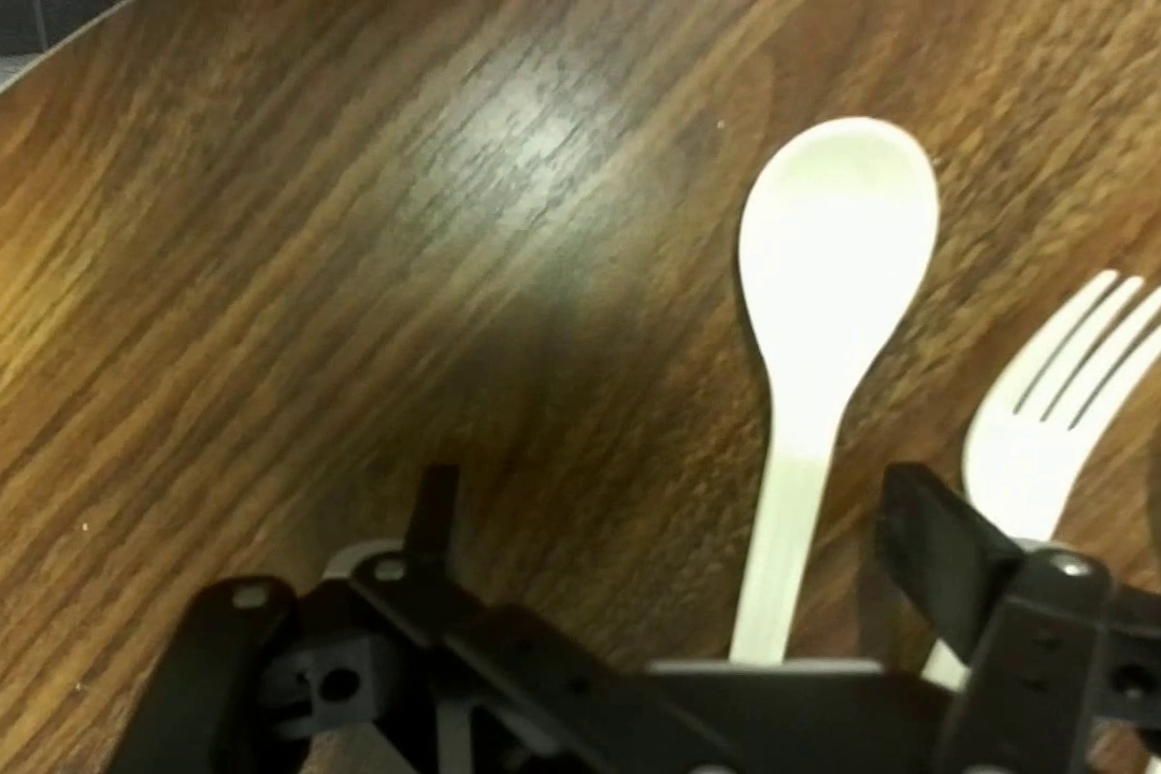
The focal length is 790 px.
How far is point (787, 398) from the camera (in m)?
0.17
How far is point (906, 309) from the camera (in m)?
0.16
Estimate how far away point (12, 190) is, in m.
0.16
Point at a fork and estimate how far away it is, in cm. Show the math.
Pixel: (1017, 463)
Edges: (1015, 355), (1112, 419)
Apparent size = √((1112 - 1015)² + (419 - 355)²) = 116 px
True size ≈ 2.4 cm
Distance = focal length × true size / apparent size = 790 × 2.4 / 116 = 16.3 cm
